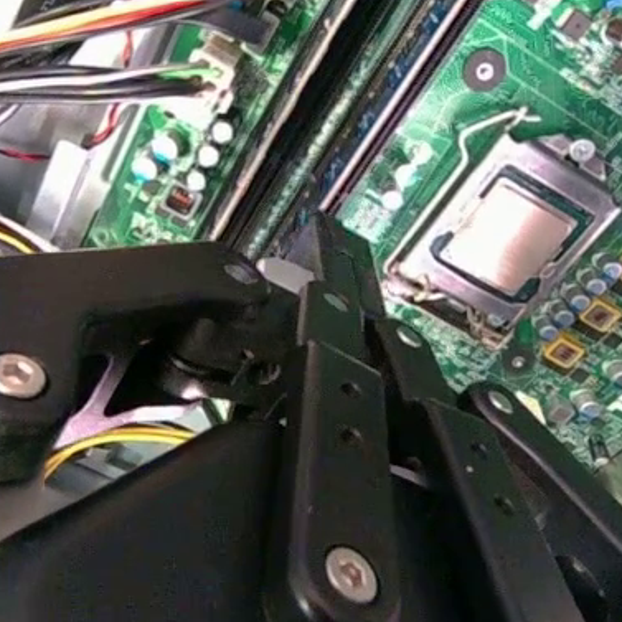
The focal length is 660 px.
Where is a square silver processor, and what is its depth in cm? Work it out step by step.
Location: (504, 231)
Edge pixels: (434, 309), (566, 160)
Span in the image = sqrt((566 - 434)^2 + (309 - 160)^2) = 199 px
Actual span: about 6.4 cm
Distance = focal length * actual span / span in the image = 660 * 6.4 / 199 = 21.2 cm
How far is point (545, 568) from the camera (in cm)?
7.9
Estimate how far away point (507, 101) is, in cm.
19.0
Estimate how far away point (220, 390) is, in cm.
11.4
